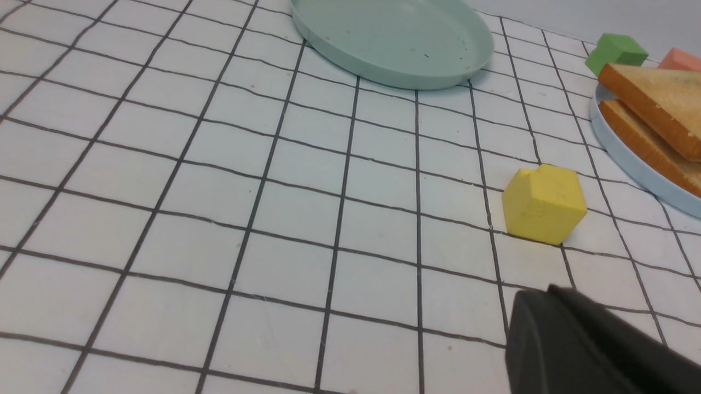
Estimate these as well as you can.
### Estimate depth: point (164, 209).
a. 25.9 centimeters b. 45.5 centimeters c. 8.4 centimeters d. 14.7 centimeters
a.

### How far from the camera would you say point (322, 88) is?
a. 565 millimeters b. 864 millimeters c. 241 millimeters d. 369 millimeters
d.

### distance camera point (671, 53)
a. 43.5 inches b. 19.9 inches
b.

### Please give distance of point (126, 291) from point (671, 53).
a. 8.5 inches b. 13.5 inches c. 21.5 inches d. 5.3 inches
c.

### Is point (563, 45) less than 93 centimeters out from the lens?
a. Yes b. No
a.

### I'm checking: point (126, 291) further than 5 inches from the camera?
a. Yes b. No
a.

